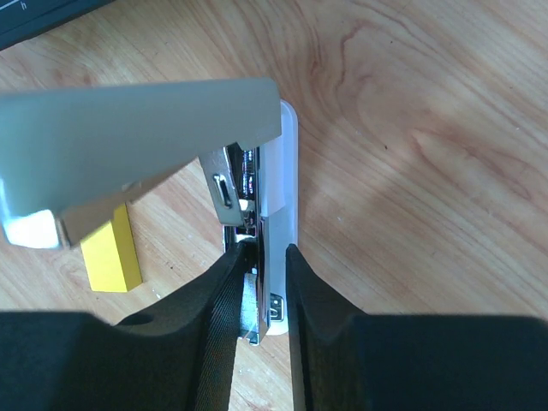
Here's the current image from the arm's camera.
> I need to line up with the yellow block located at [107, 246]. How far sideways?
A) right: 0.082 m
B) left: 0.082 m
B
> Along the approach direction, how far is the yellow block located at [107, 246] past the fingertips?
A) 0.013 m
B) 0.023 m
B
